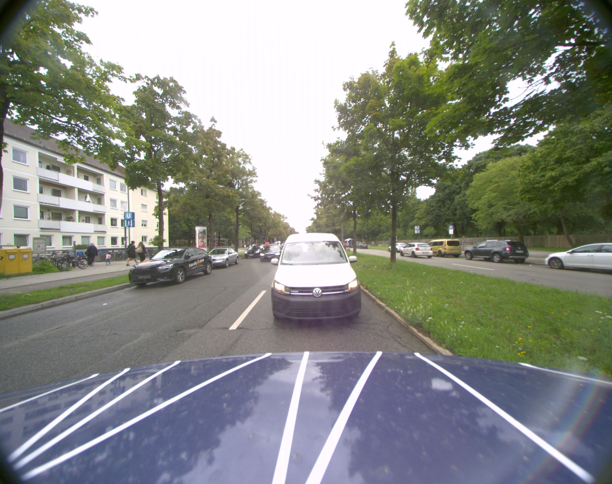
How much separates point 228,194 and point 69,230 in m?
24.2

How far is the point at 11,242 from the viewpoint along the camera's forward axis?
846 inches

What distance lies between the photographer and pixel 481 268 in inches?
492

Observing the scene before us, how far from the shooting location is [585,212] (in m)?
23.0

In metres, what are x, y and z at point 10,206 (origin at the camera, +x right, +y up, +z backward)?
(-29.56, 3.73, -21.40)

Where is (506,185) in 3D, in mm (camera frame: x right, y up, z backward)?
(28734, 8484, -30928)

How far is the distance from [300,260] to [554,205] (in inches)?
932

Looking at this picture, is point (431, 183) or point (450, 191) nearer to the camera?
point (431, 183)

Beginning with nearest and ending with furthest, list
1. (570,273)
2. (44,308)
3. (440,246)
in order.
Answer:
1. (44,308)
2. (570,273)
3. (440,246)

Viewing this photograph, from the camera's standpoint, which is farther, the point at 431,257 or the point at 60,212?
the point at 60,212

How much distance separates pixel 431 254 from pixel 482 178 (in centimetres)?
2382

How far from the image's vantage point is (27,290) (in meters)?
8.10

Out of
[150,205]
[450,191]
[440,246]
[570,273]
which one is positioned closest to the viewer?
[570,273]

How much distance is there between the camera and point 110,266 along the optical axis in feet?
51.3

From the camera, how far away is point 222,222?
54458 mm

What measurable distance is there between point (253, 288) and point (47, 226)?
32283mm

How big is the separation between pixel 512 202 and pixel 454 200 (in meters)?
27.3

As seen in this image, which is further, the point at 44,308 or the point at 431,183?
the point at 431,183

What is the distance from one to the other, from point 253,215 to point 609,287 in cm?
2467

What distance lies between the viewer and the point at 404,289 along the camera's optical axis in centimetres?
641

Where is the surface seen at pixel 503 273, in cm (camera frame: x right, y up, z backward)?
(963, -143, -1057)

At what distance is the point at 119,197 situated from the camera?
34401 mm

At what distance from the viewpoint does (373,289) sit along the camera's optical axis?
638cm
